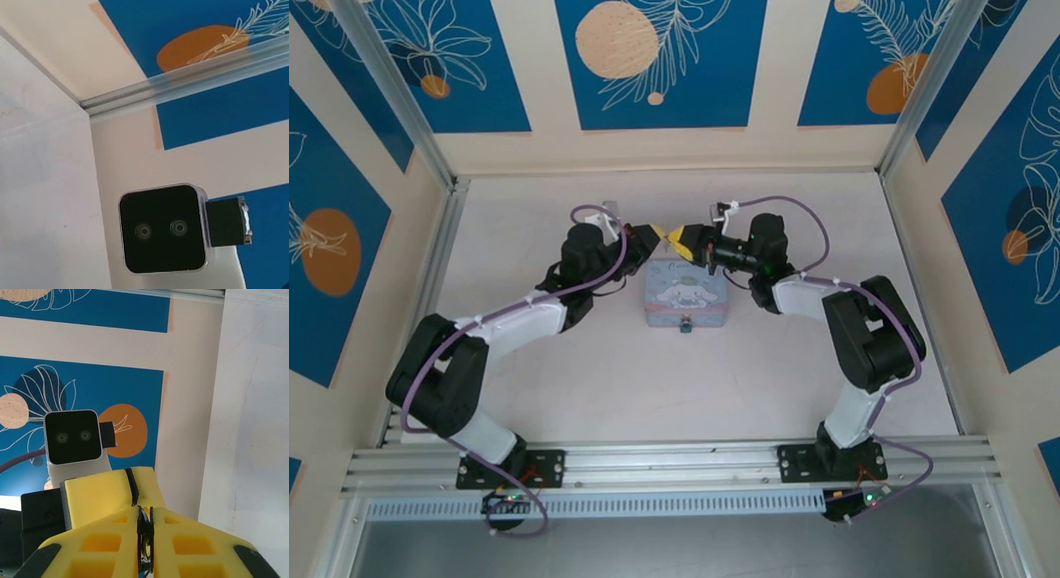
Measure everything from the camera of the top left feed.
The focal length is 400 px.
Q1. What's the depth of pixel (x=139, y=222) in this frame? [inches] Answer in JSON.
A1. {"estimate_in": 7.7}

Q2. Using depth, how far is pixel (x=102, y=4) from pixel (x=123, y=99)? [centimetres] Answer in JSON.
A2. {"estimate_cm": 25.9}

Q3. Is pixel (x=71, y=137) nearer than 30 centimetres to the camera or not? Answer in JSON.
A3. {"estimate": false}

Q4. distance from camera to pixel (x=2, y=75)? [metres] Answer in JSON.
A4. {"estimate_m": 0.497}

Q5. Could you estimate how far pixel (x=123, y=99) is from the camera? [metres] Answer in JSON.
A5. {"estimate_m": 0.807}

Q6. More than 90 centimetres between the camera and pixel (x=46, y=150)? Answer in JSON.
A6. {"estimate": false}

